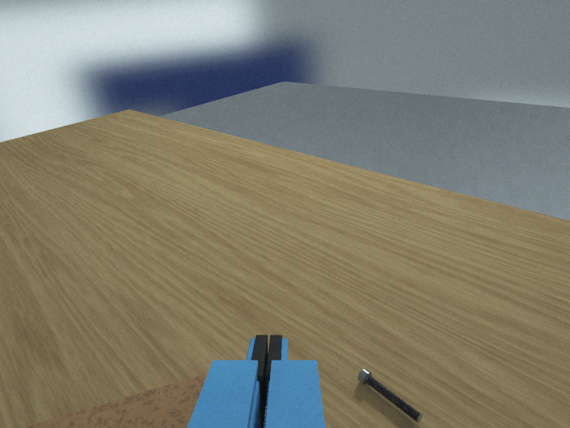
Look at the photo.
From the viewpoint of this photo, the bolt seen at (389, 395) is 0.24m away.
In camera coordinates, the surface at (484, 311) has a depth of 0.30m.
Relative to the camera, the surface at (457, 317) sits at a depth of 0.30m.
